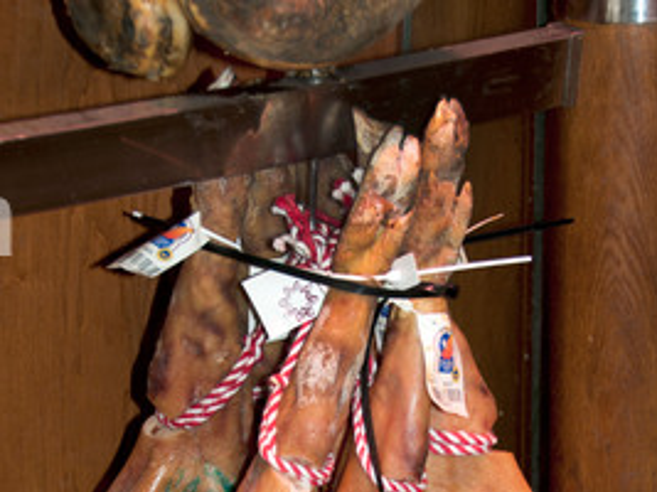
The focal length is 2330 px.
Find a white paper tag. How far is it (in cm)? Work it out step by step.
Location: (441, 362)
Edges: (429, 313), (461, 416)
Size in the image = sqrt((461 - 429)^2 + (416 - 313)^2) = 108 px
Real size: about 9.1 cm
Distance = focal length * real size / size in the image = 2330 * 9.1 / 108 = 196.3 cm
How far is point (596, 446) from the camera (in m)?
2.281
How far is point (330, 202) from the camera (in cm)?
207.4
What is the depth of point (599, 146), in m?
2.187
